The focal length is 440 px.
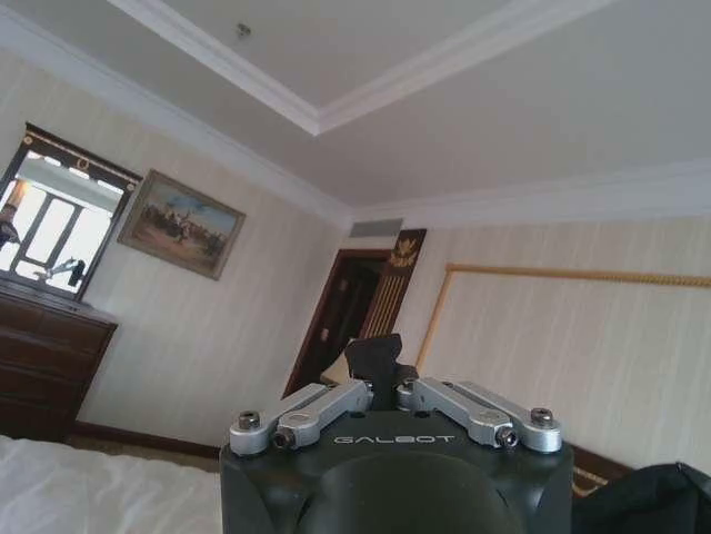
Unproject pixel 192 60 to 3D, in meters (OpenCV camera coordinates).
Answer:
(-0.954, -1.234, 2.536)

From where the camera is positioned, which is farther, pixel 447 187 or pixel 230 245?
pixel 230 245

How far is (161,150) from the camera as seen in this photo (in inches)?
129.26

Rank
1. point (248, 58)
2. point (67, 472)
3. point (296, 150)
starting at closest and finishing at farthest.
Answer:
point (67, 472), point (248, 58), point (296, 150)

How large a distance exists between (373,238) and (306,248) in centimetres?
65.8

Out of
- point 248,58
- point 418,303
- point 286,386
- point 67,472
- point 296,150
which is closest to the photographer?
point 67,472

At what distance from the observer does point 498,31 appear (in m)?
1.658

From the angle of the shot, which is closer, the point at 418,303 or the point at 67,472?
the point at 67,472

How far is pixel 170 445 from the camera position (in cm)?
337.3

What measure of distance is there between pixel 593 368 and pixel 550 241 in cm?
72.6

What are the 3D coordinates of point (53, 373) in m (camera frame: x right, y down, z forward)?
(-1.808, 0.598, 2.601)

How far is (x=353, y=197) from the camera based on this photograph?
3840 millimetres

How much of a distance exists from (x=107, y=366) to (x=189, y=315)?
2.180ft

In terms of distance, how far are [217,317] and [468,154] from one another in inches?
91.45

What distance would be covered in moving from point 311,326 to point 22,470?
2786 millimetres

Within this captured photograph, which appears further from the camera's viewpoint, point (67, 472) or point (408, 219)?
point (408, 219)

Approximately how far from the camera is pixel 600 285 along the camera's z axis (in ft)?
6.647

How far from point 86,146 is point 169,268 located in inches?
39.78

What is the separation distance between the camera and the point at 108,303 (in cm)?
314.2

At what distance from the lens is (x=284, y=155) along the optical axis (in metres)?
3.443

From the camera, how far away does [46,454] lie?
1305 mm

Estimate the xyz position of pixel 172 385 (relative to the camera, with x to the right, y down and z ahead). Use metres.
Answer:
(-1.433, 0.876, 3.405)

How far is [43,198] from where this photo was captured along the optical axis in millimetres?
2873
